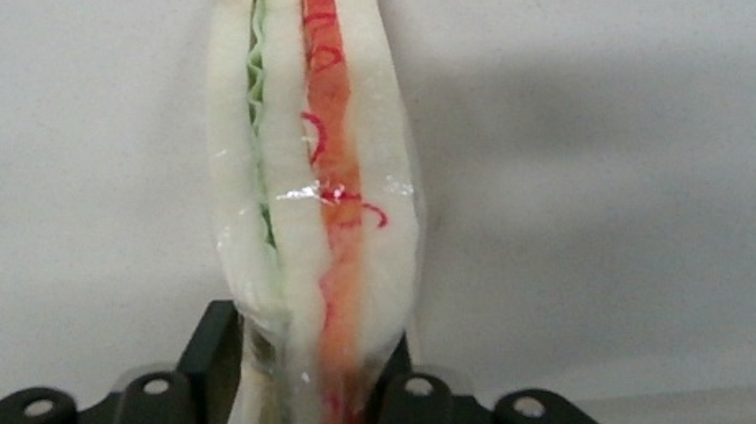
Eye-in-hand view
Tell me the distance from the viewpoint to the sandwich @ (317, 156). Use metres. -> About 0.15 m from the camera.
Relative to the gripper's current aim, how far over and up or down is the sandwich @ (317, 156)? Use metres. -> You'd go 0.00 m to the right and 0.05 m up.
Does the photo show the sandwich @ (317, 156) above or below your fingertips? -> The sandwich @ (317, 156) appears above the fingertips in the photo.
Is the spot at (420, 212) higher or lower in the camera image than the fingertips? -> The spot at (420, 212) is higher in the camera image.
